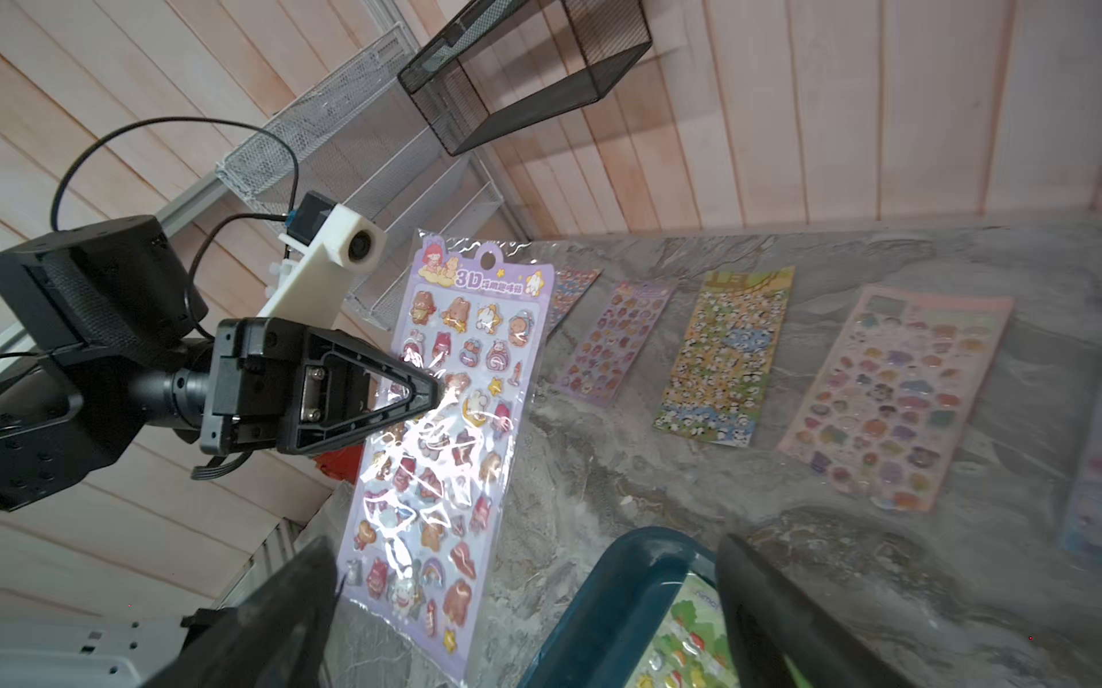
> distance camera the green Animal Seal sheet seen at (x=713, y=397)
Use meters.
Approx. 0.405 m.
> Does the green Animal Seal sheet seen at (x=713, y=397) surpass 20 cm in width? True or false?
False.
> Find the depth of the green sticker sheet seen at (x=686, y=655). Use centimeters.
Approx. 27.4 cm.
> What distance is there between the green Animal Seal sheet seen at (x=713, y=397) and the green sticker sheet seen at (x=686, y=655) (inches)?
Approx. 8.6 in.
